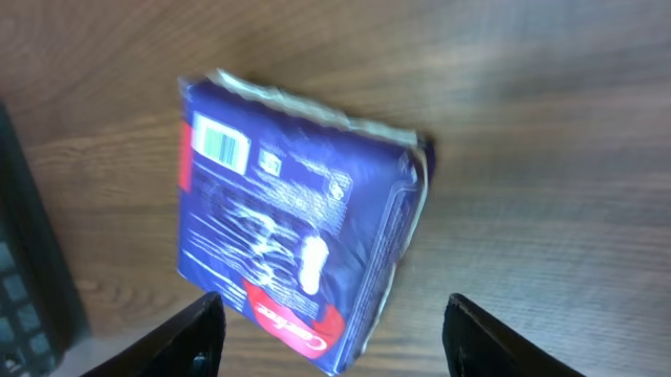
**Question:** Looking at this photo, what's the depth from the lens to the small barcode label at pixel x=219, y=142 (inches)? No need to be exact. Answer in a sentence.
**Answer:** The small barcode label at pixel x=219, y=142 lies at roughly 7 inches from the camera.

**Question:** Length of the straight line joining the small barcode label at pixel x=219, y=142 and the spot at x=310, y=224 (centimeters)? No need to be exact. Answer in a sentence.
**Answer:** distance from the small barcode label at pixel x=219, y=142 to the spot at x=310, y=224 is roughly 6 centimeters

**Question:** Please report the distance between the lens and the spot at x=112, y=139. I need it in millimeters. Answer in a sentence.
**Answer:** The distance between the lens and the spot at x=112, y=139 is 296 millimeters.

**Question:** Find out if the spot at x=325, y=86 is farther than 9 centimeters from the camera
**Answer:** Yep.

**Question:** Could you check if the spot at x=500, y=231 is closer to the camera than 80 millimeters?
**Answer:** Nope.

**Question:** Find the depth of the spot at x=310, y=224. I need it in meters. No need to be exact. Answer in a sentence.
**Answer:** From the viewpoint of this photo, the spot at x=310, y=224 is 0.15 meters away.

